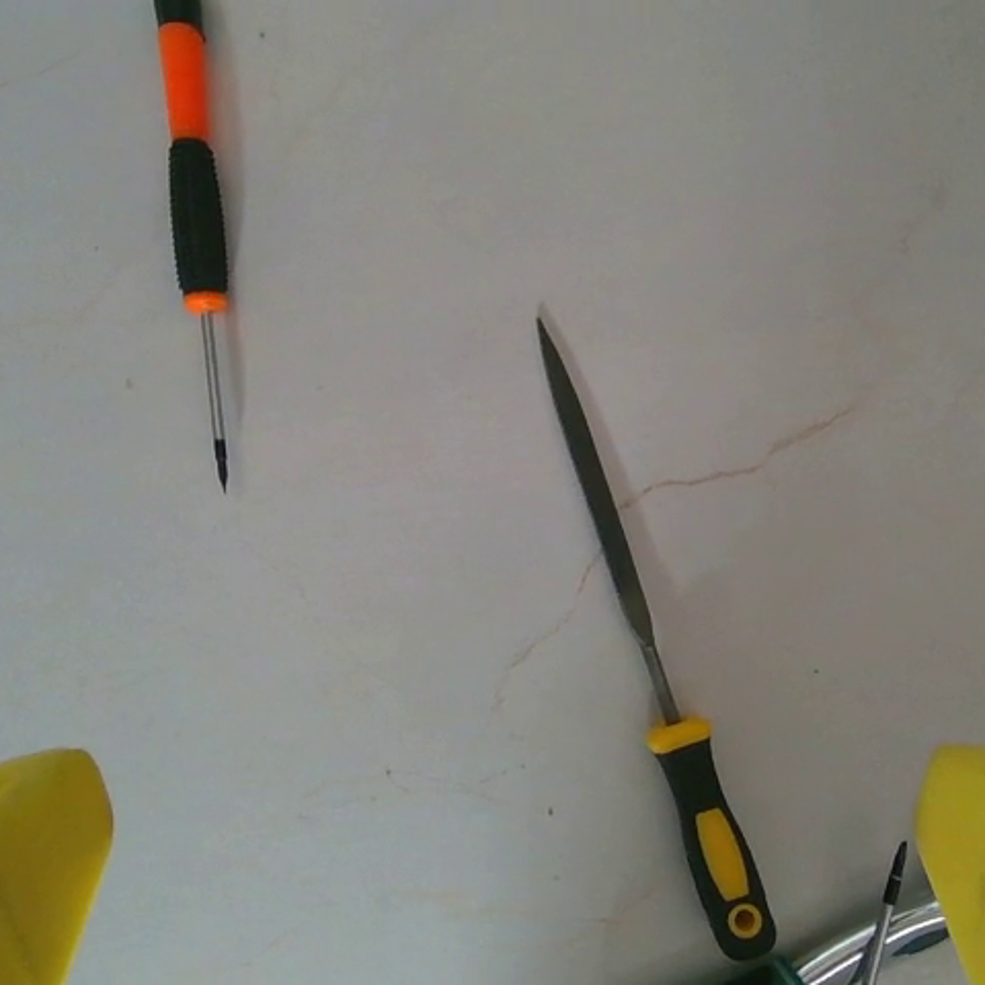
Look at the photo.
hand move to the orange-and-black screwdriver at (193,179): 0.084 m left, then 0.054 m up, then 0.160 m forward
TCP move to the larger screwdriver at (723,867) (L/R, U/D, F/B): 0.054 m right, then 0.100 m down, then 0.072 m forward
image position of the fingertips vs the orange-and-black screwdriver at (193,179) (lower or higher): lower
